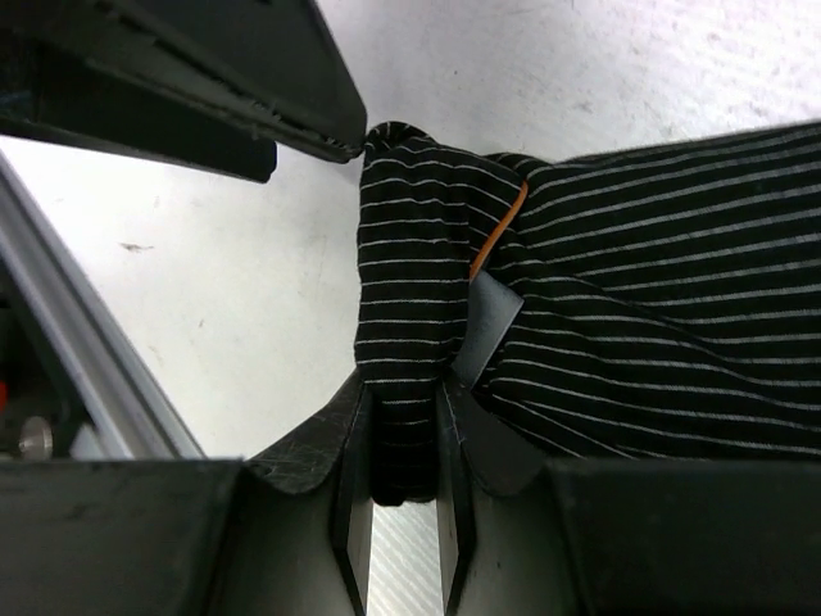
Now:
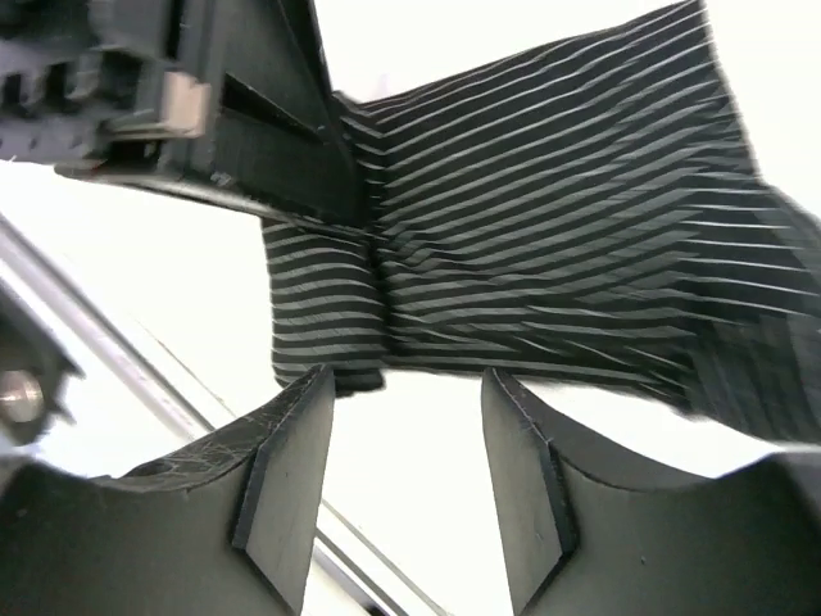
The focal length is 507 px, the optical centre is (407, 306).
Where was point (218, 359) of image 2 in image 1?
[219, 420]
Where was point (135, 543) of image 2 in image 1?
on the gripper
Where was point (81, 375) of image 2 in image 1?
[99, 423]
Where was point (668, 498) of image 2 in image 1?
on the gripper
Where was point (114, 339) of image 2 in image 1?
[131, 388]
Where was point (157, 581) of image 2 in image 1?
on the gripper
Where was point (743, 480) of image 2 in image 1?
on the gripper
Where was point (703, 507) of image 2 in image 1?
on the gripper
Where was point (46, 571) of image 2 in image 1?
on the gripper
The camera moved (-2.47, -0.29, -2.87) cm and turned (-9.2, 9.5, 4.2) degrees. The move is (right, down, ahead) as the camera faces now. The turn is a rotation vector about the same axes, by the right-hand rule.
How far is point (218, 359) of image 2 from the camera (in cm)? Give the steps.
Same point in image 1: (219, 420)
Lens distortion: small
Without the rotation = (219, 420) rotated by (9.2, -9.5, -4.2) degrees = (129, 359)
Disparity in x = 129 - 218 = -89 px
Pixels from centre = 129 - 407 = -278 px
Depth = (focal length × move right - pixels from centre × move ahead) / disparity = (507 × (-2.47) - (-278) × (-2.87)) / (-89) = (-1252.29 - 797.86) / (-89) = -2050.15 / (-89) = 23.0 cm
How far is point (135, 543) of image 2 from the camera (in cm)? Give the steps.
Same point in image 1: it moves with the camera, so can't triangulate
Estimated depth ≈ 5.1 cm
